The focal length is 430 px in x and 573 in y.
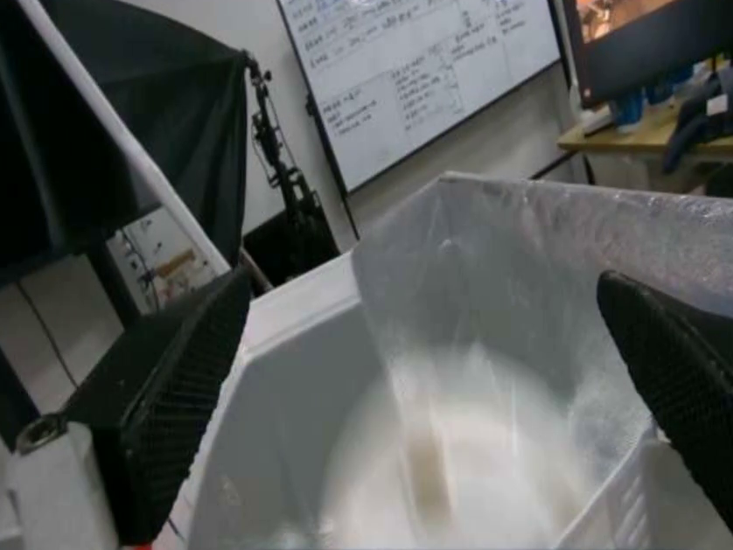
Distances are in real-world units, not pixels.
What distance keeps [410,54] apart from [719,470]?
2379mm

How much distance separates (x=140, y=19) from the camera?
106.9 centimetres

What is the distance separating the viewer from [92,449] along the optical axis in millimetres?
72

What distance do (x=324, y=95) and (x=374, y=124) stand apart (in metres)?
0.291

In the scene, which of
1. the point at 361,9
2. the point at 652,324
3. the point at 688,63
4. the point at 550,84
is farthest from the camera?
the point at 550,84

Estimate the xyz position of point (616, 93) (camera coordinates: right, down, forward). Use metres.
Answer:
(0.622, -0.338, 1.007)

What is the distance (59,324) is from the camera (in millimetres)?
918

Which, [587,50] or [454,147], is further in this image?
[454,147]

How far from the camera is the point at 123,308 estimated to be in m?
1.154

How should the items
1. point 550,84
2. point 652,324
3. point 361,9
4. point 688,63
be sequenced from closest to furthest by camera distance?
point 652,324 → point 688,63 → point 361,9 → point 550,84

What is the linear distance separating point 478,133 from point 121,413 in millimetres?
2688

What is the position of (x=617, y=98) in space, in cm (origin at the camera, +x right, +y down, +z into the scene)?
(63.1, -33.3, 101.5)

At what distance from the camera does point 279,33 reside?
227.3cm

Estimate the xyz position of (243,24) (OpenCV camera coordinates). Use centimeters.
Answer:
(-65.0, -100.0, 223.6)

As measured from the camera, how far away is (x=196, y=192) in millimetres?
1132

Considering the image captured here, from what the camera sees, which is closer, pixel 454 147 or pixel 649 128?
pixel 649 128

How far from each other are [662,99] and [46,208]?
56.21 inches

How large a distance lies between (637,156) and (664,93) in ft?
0.516

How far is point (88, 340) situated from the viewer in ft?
3.281

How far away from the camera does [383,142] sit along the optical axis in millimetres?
2339

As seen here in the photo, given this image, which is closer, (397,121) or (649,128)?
(649,128)

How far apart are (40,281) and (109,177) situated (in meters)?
0.250

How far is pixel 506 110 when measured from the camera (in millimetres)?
2574
